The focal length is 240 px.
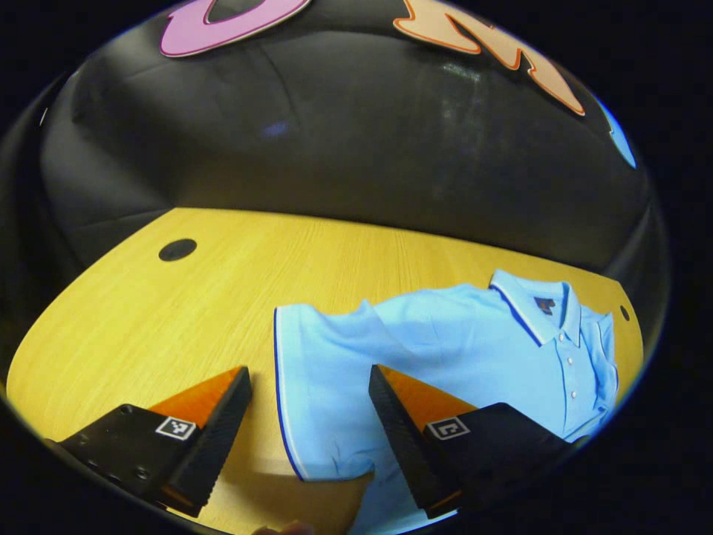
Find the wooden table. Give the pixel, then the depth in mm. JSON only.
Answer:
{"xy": [150, 319], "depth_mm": 128}

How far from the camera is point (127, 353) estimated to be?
0.098 metres

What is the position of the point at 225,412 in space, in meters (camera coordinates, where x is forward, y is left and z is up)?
(0.077, 0.056, -0.076)

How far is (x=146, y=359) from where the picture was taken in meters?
0.101

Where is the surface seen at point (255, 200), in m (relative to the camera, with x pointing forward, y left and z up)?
(0.292, 0.134, 0.105)

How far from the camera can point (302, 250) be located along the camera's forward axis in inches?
9.14

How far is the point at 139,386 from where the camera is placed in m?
0.083

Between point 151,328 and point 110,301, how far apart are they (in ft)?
0.252

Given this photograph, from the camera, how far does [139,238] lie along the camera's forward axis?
0.707 ft

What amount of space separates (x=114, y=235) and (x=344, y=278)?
464 mm

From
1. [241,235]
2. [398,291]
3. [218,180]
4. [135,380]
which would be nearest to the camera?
[135,380]

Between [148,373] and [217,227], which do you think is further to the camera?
[217,227]

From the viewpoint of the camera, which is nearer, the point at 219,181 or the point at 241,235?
the point at 241,235

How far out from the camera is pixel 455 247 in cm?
28.0

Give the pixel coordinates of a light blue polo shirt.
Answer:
[469, 342]

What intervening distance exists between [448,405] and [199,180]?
1.278ft

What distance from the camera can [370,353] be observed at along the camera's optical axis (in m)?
0.148

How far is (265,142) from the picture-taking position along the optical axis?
0.234m

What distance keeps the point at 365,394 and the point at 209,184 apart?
0.342m
